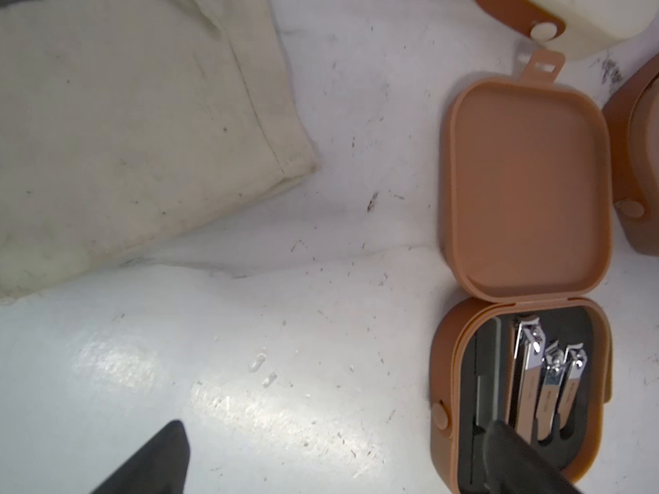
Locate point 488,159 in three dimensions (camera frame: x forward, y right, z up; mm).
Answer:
(172, 84, 43)

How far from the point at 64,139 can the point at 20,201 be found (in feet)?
0.082

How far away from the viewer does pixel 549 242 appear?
184mm

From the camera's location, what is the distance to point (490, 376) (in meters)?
0.172

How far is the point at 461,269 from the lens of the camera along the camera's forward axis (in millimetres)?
161

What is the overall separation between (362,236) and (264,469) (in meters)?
0.115

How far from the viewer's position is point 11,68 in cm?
11.9

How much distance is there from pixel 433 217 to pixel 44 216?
0.163 meters

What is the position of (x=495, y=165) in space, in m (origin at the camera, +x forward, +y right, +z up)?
(0.174, 0.089, 0.040)

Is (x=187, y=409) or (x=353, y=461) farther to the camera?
(x=353, y=461)

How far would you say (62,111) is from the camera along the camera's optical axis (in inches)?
4.88

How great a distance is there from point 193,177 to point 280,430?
11.5 cm

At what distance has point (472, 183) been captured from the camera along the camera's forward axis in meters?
0.170

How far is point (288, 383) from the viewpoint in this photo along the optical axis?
0.158 metres

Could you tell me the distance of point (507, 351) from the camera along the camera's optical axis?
172mm

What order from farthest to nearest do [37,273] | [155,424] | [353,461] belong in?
[353,461] → [155,424] → [37,273]

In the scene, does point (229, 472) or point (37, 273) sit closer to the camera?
point (37, 273)

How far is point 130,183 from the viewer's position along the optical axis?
0.427 feet

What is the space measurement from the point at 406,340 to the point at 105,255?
139 mm

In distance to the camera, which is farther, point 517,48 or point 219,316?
point 517,48

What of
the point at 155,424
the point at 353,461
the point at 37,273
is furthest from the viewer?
the point at 353,461

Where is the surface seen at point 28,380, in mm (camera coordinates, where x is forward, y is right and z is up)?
(131, -115, -48)

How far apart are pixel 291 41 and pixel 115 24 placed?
2.56 inches
